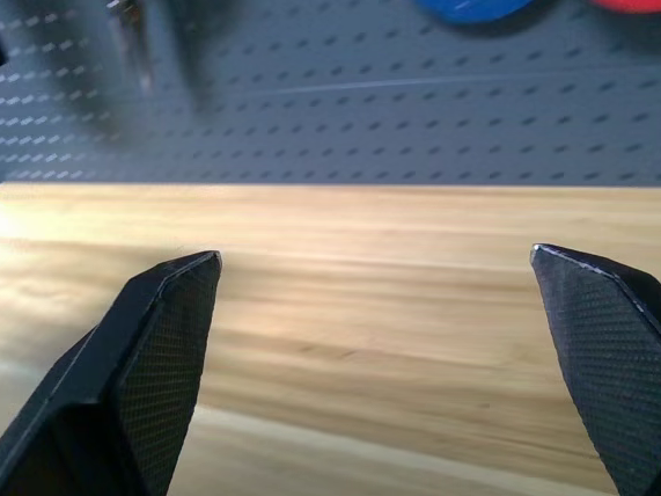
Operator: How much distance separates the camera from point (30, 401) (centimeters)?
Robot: approx. 5.8 cm
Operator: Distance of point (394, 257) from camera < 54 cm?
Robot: yes
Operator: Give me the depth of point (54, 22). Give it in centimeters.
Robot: approx. 42.4 cm
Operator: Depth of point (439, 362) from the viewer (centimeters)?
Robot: approx. 27.7 cm
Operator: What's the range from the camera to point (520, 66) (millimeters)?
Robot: approx. 329 mm
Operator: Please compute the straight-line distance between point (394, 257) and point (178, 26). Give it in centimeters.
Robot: approx. 27.3 cm
